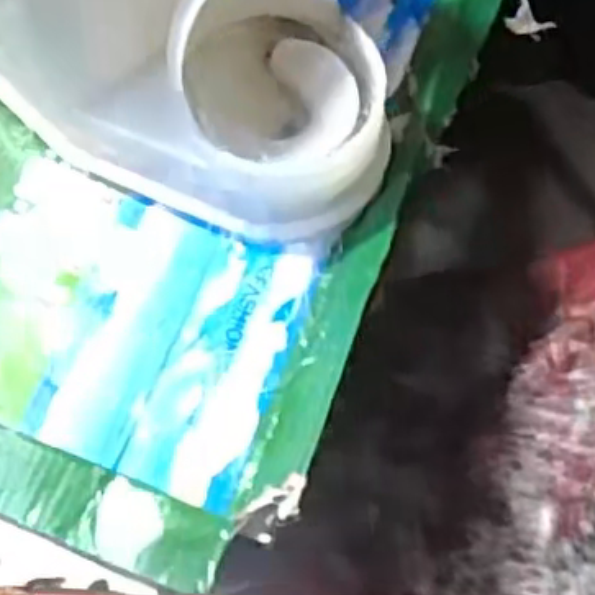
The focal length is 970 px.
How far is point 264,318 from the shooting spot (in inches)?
15.89

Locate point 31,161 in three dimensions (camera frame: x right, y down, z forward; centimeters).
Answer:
(-12.2, -6.2, 43.2)

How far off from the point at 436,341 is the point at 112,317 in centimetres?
18.0

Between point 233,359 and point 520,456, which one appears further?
point 520,456

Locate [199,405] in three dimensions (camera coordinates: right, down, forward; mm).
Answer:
(-40, 42, 391)

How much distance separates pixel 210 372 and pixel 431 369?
154 mm

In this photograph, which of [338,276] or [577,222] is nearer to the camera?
[338,276]

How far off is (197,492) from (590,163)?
1018 mm

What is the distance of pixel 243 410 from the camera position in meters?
0.387

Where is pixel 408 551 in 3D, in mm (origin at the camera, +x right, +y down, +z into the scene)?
(53, 121, 491)

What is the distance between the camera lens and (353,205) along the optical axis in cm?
40.7

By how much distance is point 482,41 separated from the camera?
0.477m

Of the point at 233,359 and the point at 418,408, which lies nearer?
the point at 233,359

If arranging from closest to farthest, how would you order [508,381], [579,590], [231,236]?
[231,236] → [579,590] → [508,381]

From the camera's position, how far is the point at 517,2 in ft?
1.583

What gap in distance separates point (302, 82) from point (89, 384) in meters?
0.154

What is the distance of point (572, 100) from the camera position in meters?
1.199

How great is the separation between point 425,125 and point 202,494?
18.5 cm

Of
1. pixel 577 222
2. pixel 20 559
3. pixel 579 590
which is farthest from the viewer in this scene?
pixel 577 222

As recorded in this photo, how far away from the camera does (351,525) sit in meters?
0.506

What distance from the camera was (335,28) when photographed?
1.294 ft

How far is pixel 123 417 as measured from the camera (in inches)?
15.28

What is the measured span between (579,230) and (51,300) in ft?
3.426
